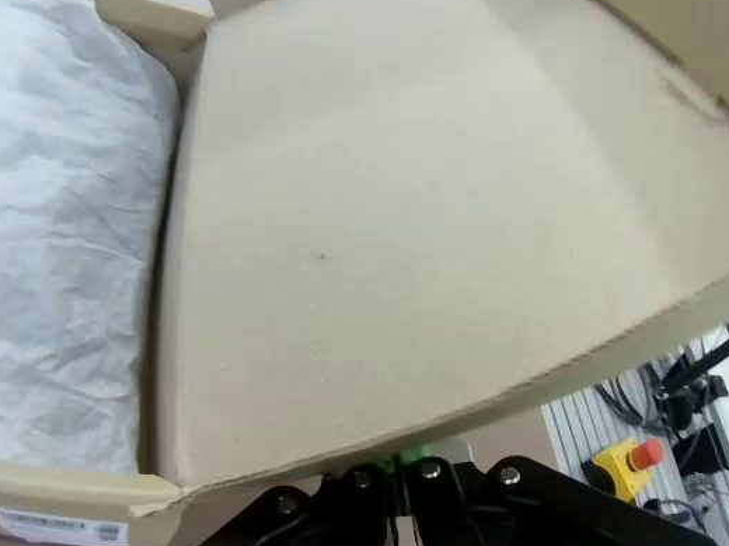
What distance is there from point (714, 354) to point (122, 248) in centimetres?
72.3

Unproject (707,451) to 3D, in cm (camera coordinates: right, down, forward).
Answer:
(63.2, 33.5, 75.1)

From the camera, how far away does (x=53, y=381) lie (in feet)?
0.61

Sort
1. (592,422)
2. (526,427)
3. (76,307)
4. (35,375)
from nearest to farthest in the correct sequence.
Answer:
(35,375) → (76,307) → (526,427) → (592,422)

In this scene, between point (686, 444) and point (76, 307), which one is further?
point (686, 444)

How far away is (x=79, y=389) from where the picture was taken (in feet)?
0.64

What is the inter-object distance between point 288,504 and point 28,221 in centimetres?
19.2

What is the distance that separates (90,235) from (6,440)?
111 millimetres

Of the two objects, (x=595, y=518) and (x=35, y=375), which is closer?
(x=595, y=518)

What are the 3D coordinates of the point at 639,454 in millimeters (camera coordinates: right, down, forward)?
(367, 244, 582)

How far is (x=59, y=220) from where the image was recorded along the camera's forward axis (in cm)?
21.7

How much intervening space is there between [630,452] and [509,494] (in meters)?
0.63

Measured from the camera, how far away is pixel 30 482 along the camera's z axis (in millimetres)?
121

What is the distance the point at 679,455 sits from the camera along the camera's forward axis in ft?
2.54

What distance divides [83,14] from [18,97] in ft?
0.26

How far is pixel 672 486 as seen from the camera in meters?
0.71

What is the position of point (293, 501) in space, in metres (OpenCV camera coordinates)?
(-0.015, 0.048, 0.100)

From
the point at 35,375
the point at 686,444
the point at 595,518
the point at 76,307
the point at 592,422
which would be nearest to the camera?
the point at 595,518

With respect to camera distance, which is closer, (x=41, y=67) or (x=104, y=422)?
(x=104, y=422)

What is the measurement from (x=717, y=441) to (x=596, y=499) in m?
0.92

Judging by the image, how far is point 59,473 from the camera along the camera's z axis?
12.9 centimetres

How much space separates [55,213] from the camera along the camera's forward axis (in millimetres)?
216

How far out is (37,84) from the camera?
0.748 ft
